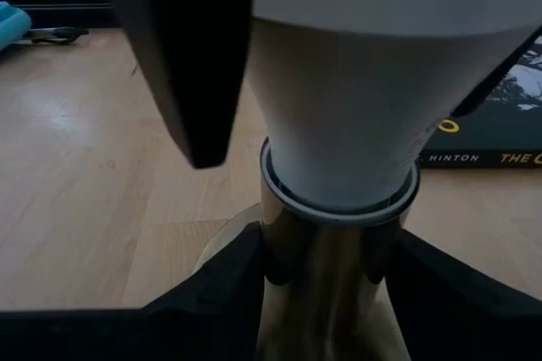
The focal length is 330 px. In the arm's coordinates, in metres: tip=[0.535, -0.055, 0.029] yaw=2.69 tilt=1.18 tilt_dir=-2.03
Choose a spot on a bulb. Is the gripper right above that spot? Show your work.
Bulb: at (337, 110)
Spot straight below the gripper: (317, 288)
Gap right in the image: about -0.004 m
Gap up in the image: about -0.023 m, after correcting for the viewing angle (in raw pixels, the point is above the landing spot)
Image right, in the arm's axes = (cos(yaw), sin(yaw)) = (cos(2.69), sin(2.69)) = (-0.900, 0.436)
Image up, in the arm's axes = (-sin(yaw), cos(yaw)) = (-0.436, -0.900)
Move = gap right * image right + gap up * image up = -0.004 * (-0.900, 0.436) + (-0.023) * (-0.436, -0.900) = (0.014, 0.019) m
New position = tip + move = (0.535, -0.055) + (0.014, 0.019) = (0.549, -0.036) m
Distance to move = sqrt(0.014^2 + 0.019^2) = 0.024 m
Lined up (within 0.02 m)? 0.024 >= 0.02, so no
